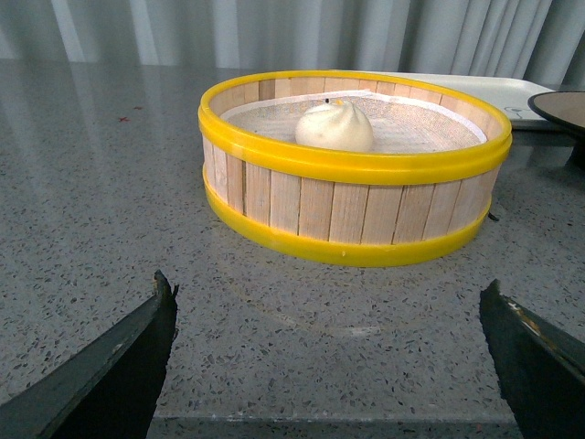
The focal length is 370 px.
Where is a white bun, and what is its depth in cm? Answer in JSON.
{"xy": [335, 126], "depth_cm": 25.0}
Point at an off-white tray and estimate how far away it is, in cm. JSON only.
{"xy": [512, 91], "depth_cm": 64.4}
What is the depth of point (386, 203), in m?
0.186
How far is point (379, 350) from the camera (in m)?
0.159
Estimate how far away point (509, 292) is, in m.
0.195
